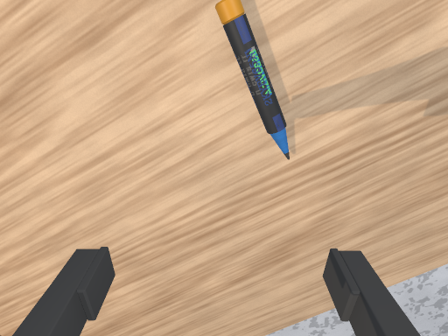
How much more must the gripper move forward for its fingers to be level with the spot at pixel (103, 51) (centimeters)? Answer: Looks like 10.8 cm.
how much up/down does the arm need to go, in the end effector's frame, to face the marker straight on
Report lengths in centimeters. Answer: The marker is 4.5 cm up.
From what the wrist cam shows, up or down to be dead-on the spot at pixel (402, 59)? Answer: Shift up, then it points at the spot at pixel (402, 59).
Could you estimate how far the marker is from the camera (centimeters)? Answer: Approximately 14.9 cm.
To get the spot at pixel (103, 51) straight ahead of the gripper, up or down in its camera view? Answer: Up, as the camera sees it.
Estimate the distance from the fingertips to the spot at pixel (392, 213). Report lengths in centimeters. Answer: Around 20.6 cm, I'd say.
